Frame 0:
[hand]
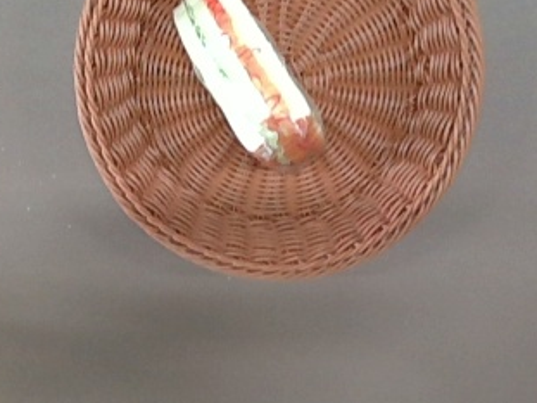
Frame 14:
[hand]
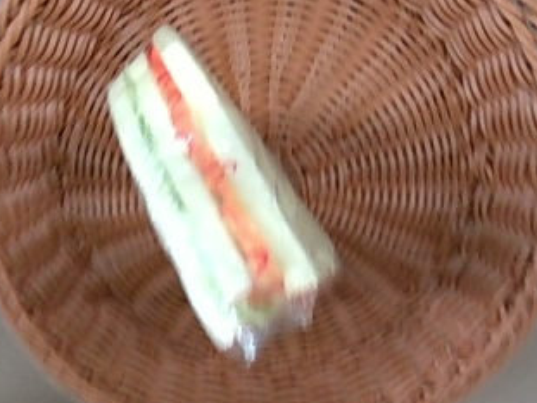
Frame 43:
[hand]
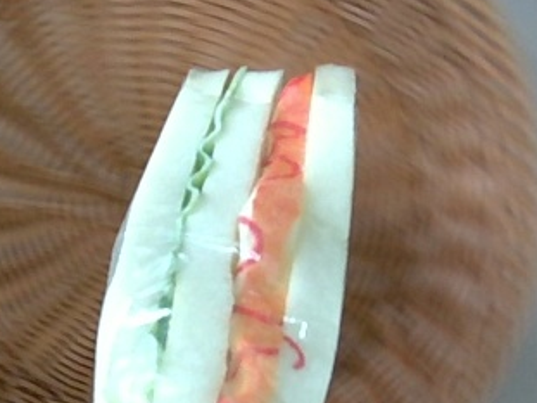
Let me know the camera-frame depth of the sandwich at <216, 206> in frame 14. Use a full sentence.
The camera is 10.6 inches from the sandwich at <216, 206> in frame 14.
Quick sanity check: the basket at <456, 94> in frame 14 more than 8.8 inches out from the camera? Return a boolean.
true
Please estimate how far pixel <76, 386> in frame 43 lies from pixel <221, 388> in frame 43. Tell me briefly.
Around 8.7 inches.
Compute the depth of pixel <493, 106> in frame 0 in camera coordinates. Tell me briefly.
21.6 inches from the camera.
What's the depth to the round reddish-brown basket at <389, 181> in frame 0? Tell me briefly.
Close to 21.1 inches.
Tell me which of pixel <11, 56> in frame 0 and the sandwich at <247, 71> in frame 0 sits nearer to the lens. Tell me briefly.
The sandwich at <247, 71> in frame 0.
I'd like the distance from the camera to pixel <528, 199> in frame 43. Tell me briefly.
Roughly 9.5 inches.
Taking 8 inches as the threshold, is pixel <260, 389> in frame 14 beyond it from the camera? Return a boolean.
true
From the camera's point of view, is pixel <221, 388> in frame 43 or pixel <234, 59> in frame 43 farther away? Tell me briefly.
Pixel <234, 59> in frame 43 sits farther back.
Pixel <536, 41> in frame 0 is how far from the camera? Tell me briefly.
Maybe 21.2 inches.
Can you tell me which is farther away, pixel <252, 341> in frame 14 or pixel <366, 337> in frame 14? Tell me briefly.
The farther one is pixel <366, 337> in frame 14.
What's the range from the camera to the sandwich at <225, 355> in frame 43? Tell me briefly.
The depth is 4.7 inches.
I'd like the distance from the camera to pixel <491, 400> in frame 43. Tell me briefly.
That's 12.5 inches.
